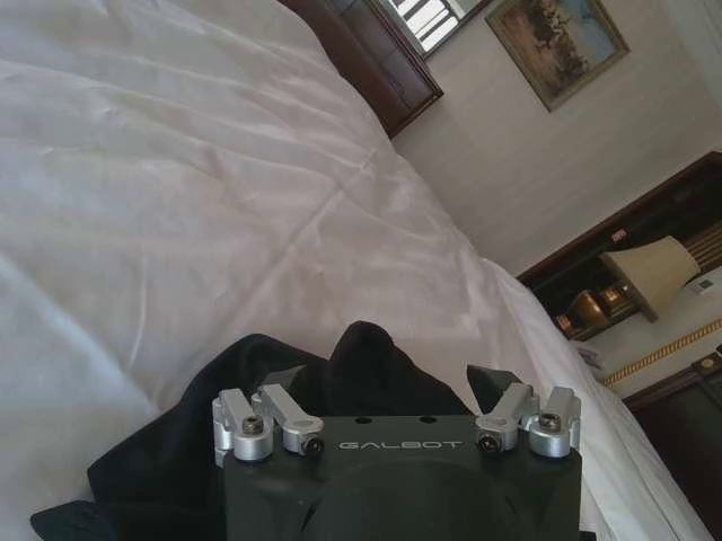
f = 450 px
From the lens, point (595, 473) is about 0.8 metres away.
The depth of point (507, 230) minus the depth of point (608, 378) comes out to 1.3 metres.
Seen from the camera, point (419, 94) lies further off than point (425, 299) by about 2.1 metres.
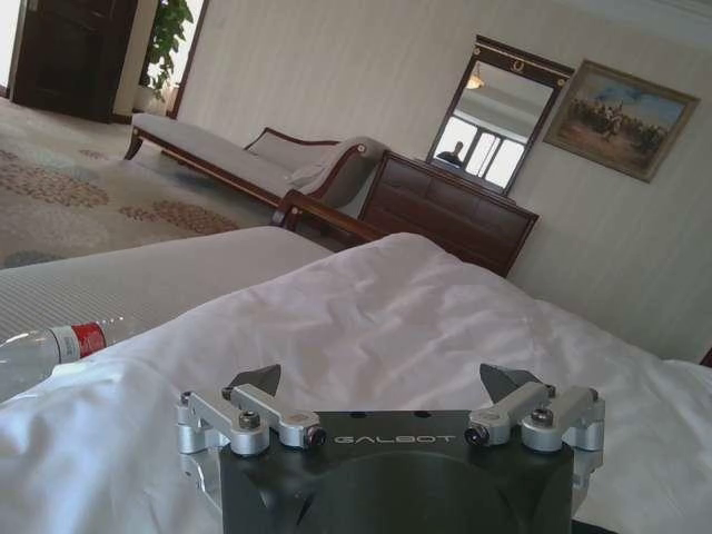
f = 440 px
From the lens, point (395, 284) is about 1.0 metres away.
Seen from the camera, point (577, 220) lies further off than point (284, 204) by about 1.4 metres.
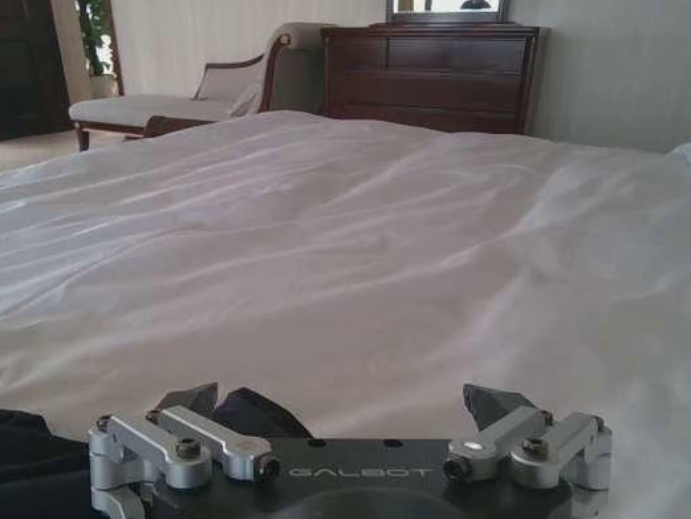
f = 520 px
From the lens, point (98, 53) is about 4.8 metres away.
Seen from the camera, point (686, 112) lies further off than point (252, 221) by about 2.0 metres.
